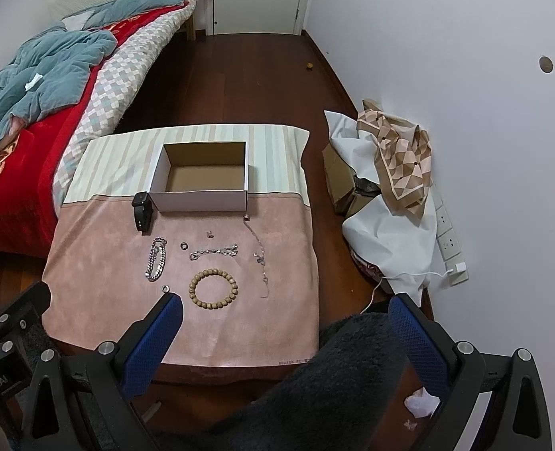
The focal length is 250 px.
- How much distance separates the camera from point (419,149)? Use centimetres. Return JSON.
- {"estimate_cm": 77.6}
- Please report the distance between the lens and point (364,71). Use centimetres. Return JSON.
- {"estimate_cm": 107.9}
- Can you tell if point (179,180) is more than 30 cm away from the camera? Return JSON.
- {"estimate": true}
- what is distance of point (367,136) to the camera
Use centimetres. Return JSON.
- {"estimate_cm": 90.2}
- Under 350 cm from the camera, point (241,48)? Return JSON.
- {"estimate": true}
